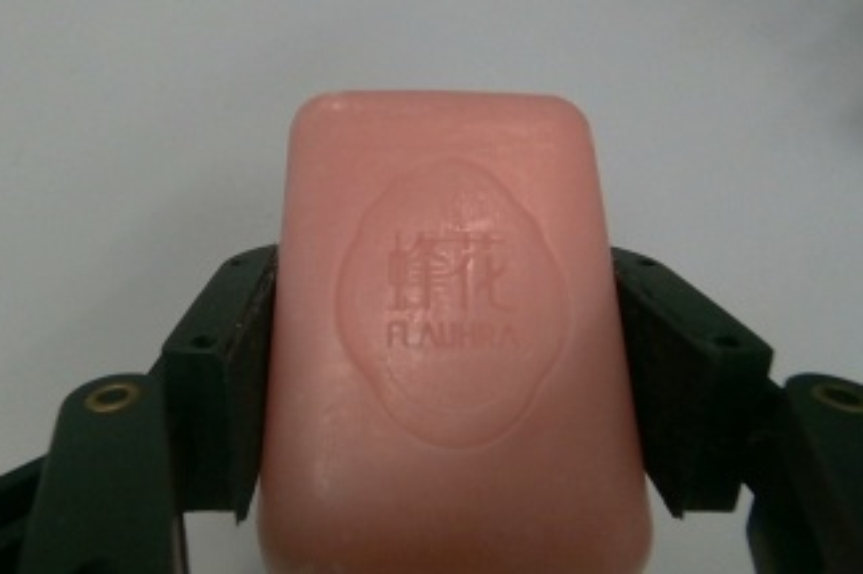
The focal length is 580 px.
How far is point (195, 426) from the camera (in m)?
0.07
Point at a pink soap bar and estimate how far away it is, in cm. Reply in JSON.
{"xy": [450, 466], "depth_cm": 7.2}
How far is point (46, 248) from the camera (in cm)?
16.2
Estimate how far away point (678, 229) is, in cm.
17.0
